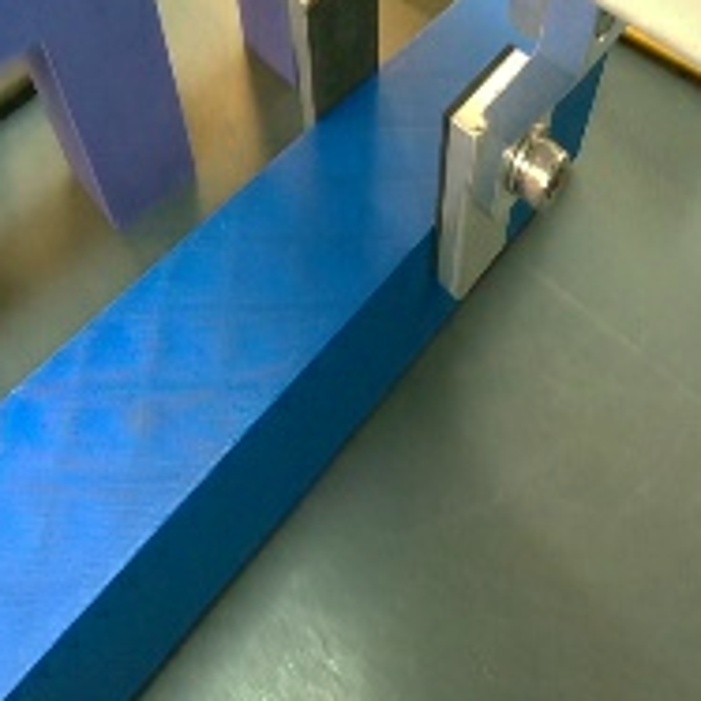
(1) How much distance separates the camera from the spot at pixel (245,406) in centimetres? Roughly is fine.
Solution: ~11 cm
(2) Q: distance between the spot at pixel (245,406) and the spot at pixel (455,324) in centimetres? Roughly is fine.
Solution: ~8 cm
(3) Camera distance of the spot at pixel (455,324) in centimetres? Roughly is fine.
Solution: ~16 cm
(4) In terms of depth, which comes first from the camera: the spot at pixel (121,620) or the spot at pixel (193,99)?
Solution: the spot at pixel (121,620)
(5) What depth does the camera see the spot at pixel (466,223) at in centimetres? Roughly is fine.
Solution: ~12 cm
